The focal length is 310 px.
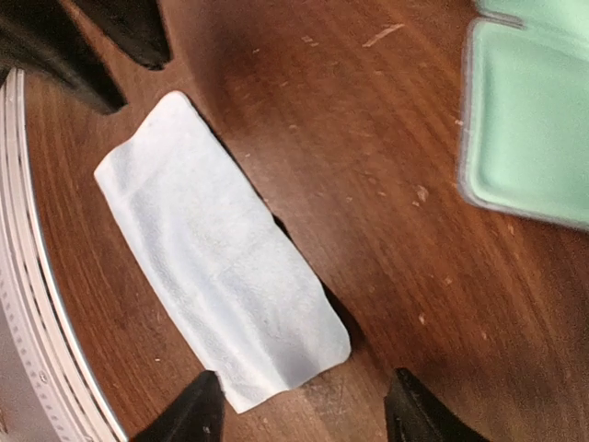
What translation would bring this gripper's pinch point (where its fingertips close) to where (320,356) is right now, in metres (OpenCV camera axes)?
(0.007, -0.001, 0.022)

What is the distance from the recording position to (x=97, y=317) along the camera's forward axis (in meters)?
0.15

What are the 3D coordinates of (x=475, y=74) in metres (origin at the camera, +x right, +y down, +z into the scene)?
(0.056, -0.046, 0.082)

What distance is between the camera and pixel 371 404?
109 millimetres

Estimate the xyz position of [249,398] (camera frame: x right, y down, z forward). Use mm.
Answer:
(-22, 80, 123)

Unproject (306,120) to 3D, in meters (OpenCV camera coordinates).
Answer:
(0.003, -0.038, 0.115)

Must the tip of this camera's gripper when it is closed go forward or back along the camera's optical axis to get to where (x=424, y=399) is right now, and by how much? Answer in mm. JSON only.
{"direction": "back", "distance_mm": 24}

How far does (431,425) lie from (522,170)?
0.09 meters

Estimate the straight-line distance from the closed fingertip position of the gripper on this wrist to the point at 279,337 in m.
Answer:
0.03

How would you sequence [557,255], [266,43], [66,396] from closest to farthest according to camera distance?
[557,255] → [266,43] → [66,396]

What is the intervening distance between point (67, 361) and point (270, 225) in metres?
0.20

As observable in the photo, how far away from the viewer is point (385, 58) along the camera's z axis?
0.10 metres

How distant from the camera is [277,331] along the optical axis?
11.9 centimetres

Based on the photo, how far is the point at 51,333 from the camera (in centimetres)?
17.4

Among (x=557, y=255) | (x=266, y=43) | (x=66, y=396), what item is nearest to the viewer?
(x=557, y=255)

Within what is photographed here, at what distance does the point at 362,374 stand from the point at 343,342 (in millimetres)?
16

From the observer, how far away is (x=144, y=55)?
96 mm

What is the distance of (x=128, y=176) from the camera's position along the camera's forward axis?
0.451ft

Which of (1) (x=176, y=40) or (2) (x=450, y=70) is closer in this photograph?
(2) (x=450, y=70)

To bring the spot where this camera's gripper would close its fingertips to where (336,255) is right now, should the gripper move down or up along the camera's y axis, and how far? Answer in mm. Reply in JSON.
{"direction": "up", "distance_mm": 41}

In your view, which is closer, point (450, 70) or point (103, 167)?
point (450, 70)

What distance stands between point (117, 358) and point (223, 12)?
197 mm

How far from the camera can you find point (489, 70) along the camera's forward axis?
0.307 ft

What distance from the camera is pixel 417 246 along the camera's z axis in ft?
0.34

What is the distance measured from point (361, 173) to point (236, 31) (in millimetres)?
87

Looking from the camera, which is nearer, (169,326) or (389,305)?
(389,305)
